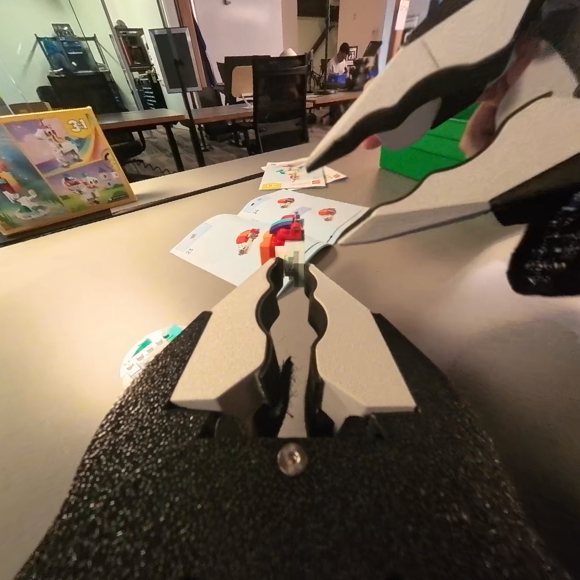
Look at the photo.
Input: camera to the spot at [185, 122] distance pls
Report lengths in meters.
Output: It's 2.08 m away.
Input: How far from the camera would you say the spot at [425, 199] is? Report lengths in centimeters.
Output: 11 cm.
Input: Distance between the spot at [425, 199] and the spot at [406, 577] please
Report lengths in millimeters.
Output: ~115 mm
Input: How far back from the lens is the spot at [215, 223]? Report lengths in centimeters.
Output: 34 cm.
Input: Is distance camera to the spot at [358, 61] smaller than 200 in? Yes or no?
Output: yes
